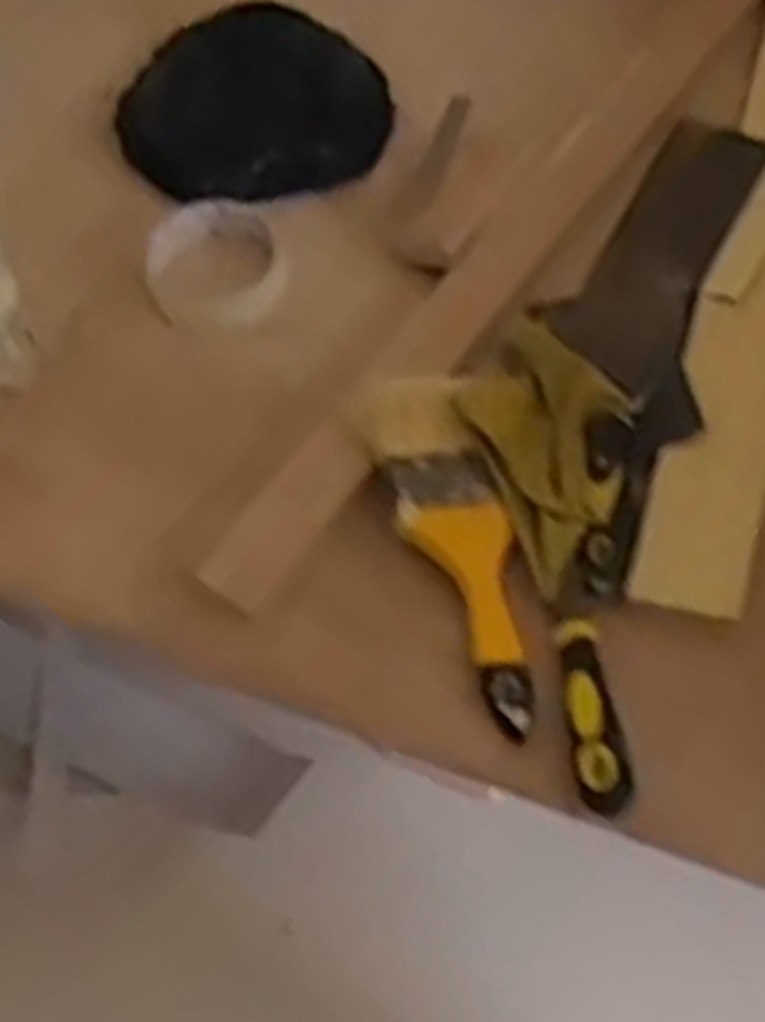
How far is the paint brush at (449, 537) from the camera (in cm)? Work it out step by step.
Edge pixels: (384, 383), (531, 734)
Physical span across the line of sight ≈ 20.2 cm
Span in the image = sqrt((531 - 384)^2 + (734 - 383)^2) = 381 px
Focal length ≈ 1510 px
Depth = focal length * physical span / span in the image = 1510 * 20.2 / 381 = 80.1 cm
